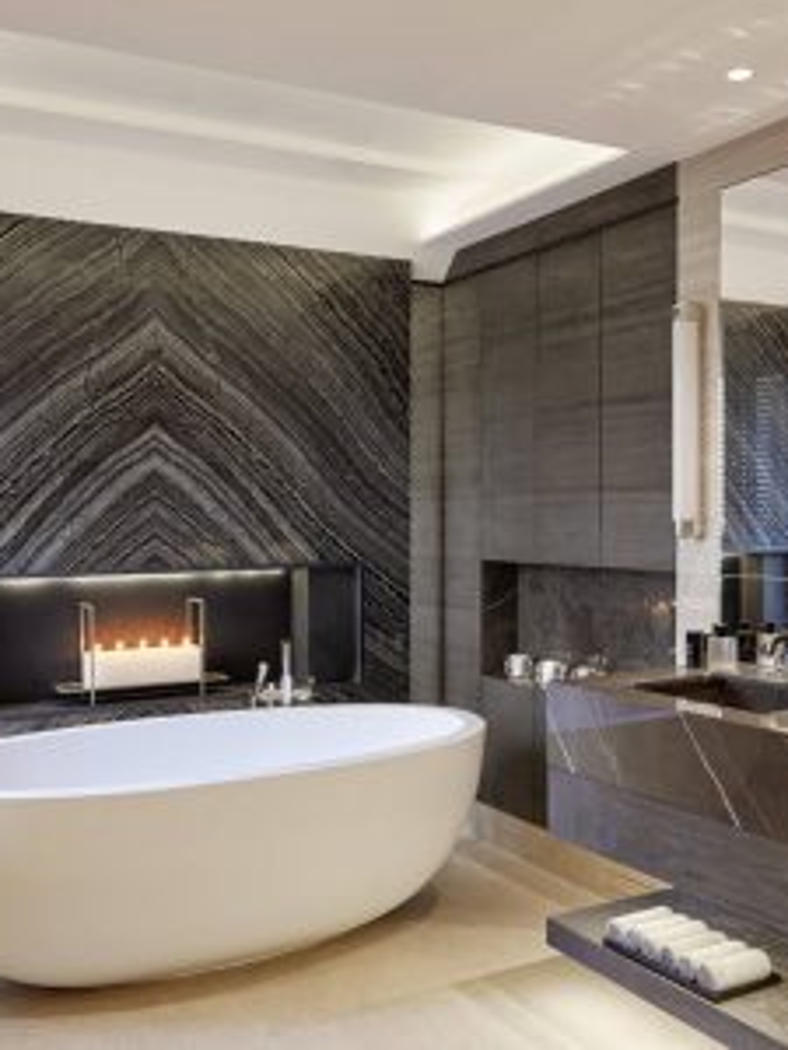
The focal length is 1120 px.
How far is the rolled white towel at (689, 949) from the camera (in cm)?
239.3
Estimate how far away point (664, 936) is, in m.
2.463
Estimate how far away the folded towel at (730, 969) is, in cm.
231.7
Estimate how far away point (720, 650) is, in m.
3.197
